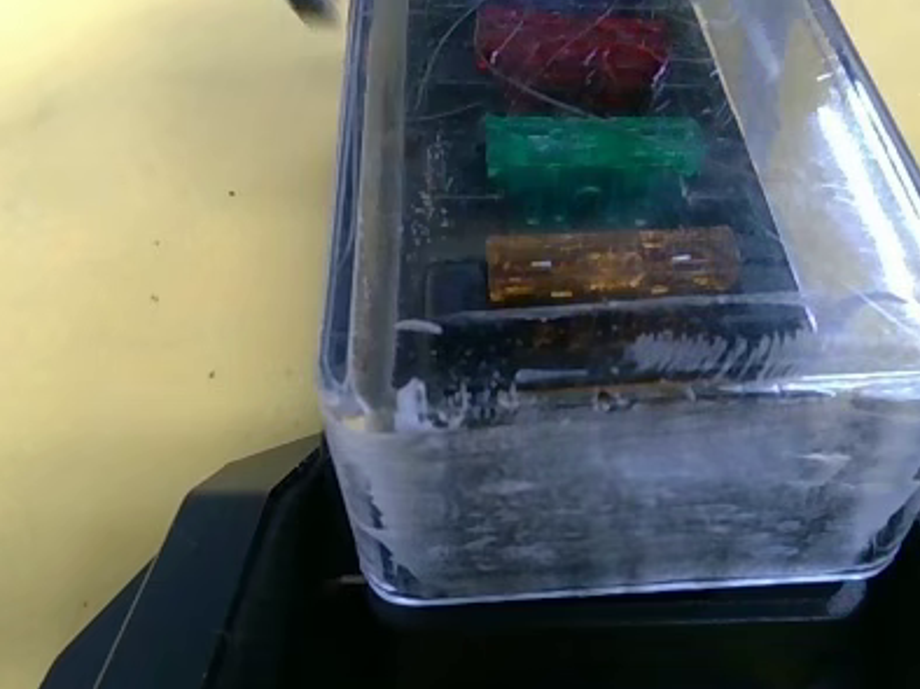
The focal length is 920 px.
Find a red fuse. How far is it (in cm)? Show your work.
Location: (587, 59)
Opposite edges: (476, 50), (664, 67)
Span in the image = sqrt((664 - 476)**2 + (67 - 50)**2) = 189 px
Actual span ~ 1.7 cm
Depth = focal length * actual span / span in the image = 920 * 1.7 / 189 = 8.3 cm
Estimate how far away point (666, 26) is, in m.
0.087
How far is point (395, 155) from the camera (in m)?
0.075
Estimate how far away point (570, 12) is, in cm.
8.9
